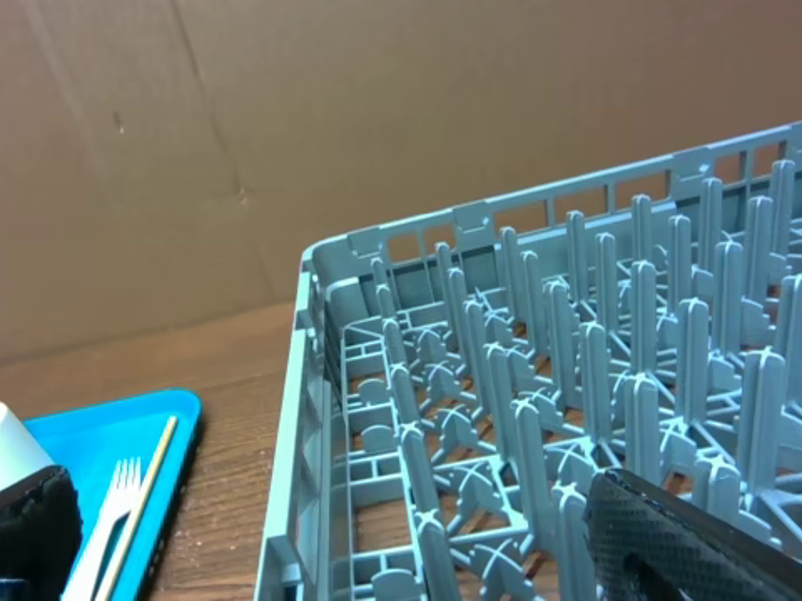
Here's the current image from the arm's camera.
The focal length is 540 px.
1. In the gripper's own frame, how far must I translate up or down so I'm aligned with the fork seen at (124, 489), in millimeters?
Down by 227 mm
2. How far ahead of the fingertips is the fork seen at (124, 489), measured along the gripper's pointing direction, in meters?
Approx. 0.235 m
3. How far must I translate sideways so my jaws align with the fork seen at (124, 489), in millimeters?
Left by 158 mm
